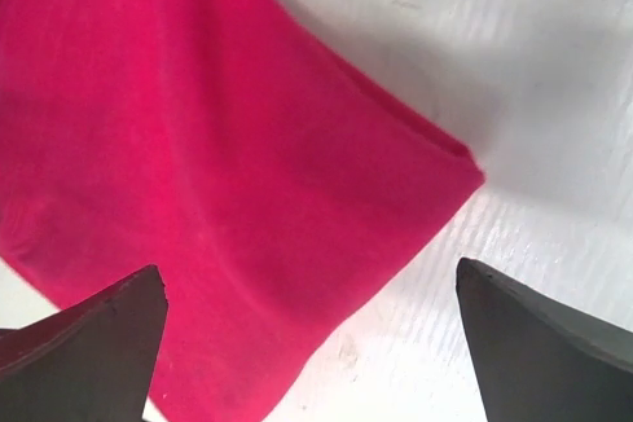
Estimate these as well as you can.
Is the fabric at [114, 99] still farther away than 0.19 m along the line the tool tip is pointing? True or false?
False
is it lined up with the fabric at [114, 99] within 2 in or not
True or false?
False
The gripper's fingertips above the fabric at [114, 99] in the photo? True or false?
False
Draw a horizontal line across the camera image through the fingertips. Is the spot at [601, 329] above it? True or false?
False
